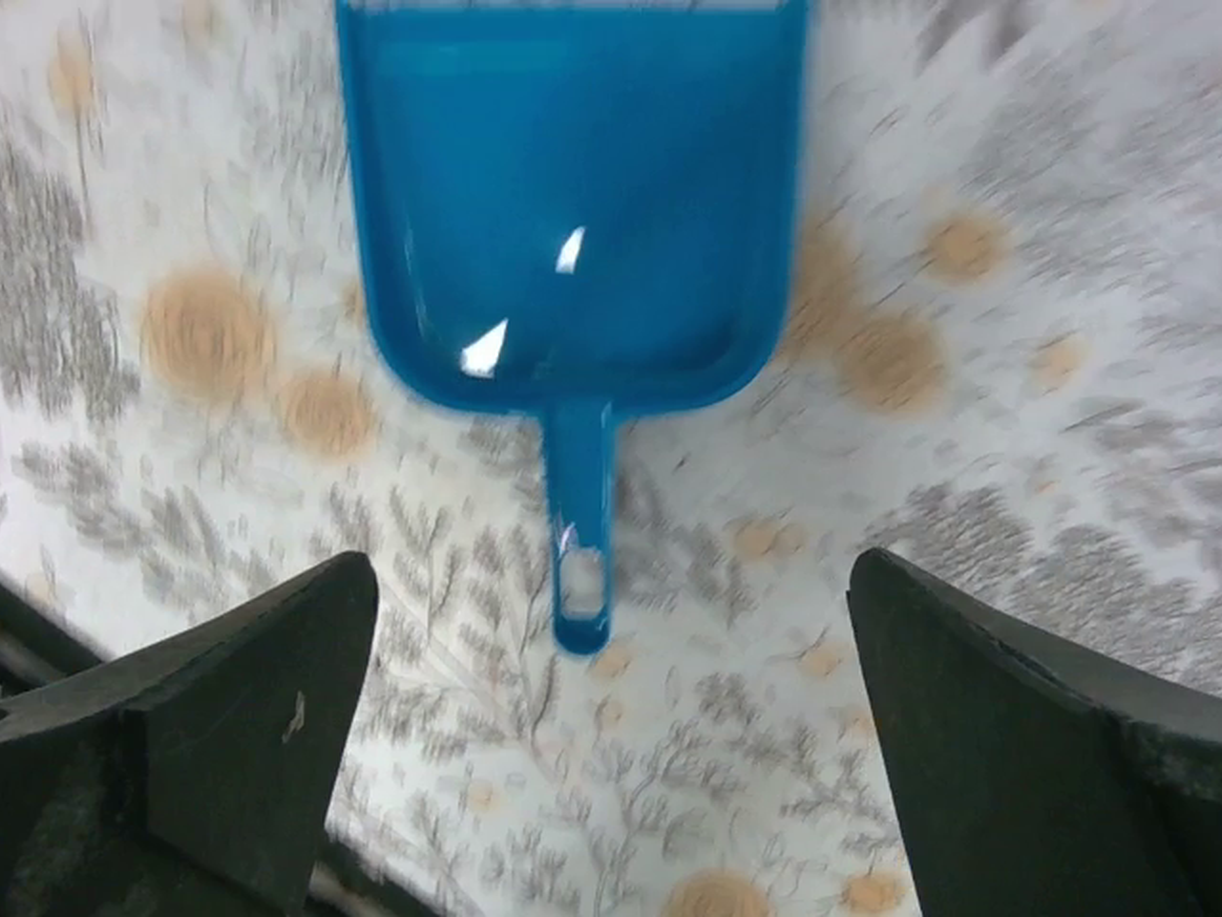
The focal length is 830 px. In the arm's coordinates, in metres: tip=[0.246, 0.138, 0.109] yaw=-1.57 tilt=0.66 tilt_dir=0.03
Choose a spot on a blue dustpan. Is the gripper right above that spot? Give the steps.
Blue dustpan: at (575, 134)
Where the gripper would land: (623, 451)
Offset right in the picture ≈ -0.012 m
Offset up in the picture ≈ 0.092 m
Picture right, in the arm's axes = (cos(yaw), sin(yaw)) = (cos(-1.57), sin(-1.57)) = (0.001, -1.000)
Picture up, in the arm's axes = (-sin(yaw), cos(yaw)) = (1.000, 0.001)
Move = offset right × picture right + offset up × picture up = -0.012 × (0.001, -1.000) + 0.092 × (1.000, 0.001) = (0.092, 0.012) m
Goal = tip + move = (0.246, 0.138) + (0.092, 0.012) = (0.338, 0.150) m
Distance to move = √(0.092² + 0.012²) = 0.093 m
Lined up (within 0.02 m)? 0.093 ≥ 0.02, so no
